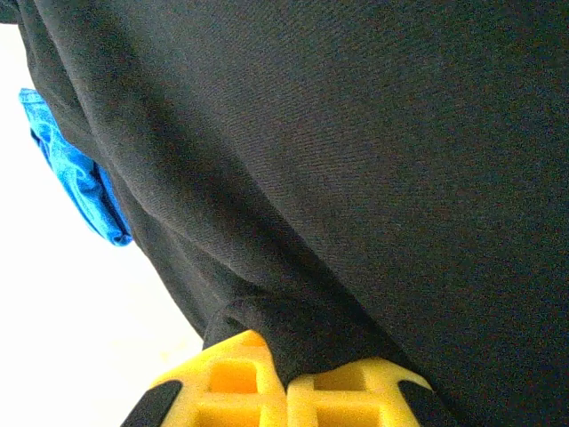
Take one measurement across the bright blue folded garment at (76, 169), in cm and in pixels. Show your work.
Physical size ≈ 16.5 cm
Endpoints: (24, 89), (126, 244)
Size in the image = √((126 − 24)² + (244 − 89)²) = 186 px
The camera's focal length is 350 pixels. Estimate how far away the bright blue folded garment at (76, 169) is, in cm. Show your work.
Distance from the camera = focal length × physical size / size in the image = 350 × 16.5 / 186 = 31.0 cm
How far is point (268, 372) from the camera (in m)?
0.07
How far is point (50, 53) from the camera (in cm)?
21.4
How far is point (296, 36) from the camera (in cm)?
6.4
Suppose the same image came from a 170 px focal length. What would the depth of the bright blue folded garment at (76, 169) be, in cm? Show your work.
Distance from the camera = focal length × physical size / size in the image = 170 × 16.5 / 186 = 15.1 cm
